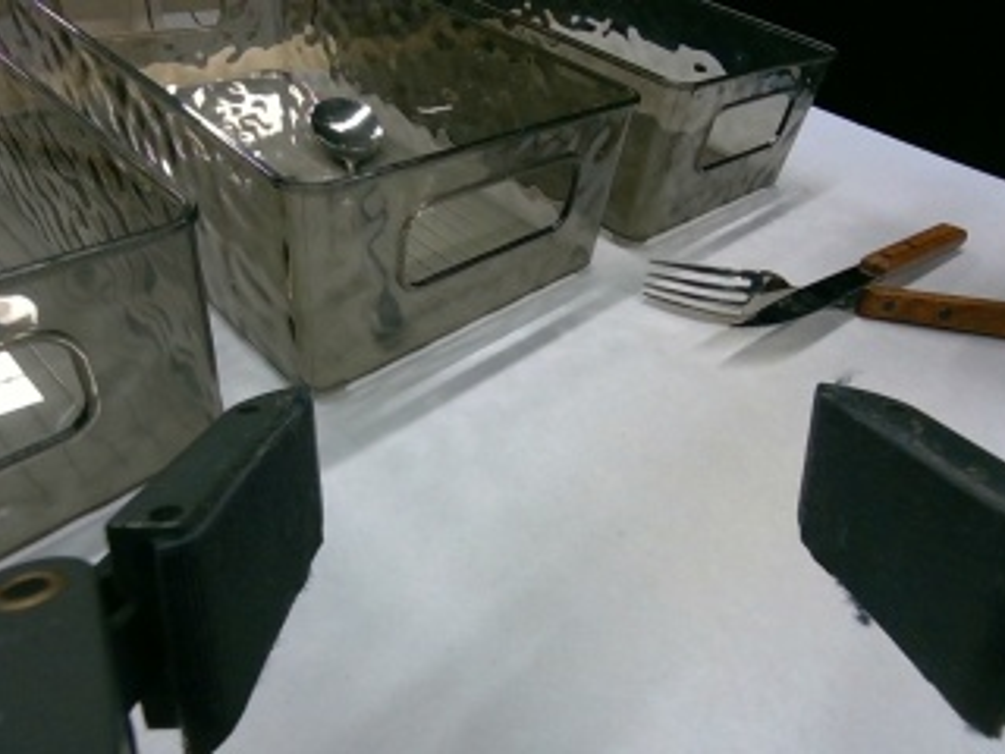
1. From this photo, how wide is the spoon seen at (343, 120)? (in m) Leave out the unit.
0.040
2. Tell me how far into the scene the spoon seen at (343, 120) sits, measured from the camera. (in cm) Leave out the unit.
34.0
